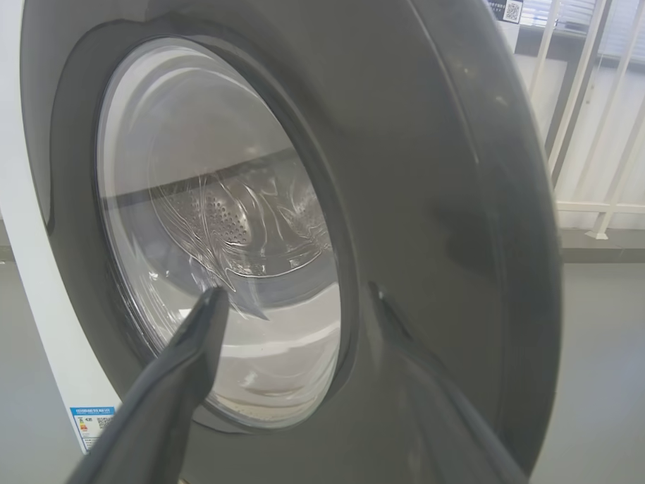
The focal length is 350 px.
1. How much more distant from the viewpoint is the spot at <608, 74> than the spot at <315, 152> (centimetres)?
103.2
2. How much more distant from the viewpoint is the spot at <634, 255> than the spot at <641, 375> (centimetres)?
54.0
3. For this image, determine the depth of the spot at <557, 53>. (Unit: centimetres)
114.7
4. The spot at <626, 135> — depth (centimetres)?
129.8
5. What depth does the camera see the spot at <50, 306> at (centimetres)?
42.0
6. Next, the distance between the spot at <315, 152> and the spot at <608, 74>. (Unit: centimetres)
152.5
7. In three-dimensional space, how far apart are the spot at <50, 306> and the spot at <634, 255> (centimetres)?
184.6
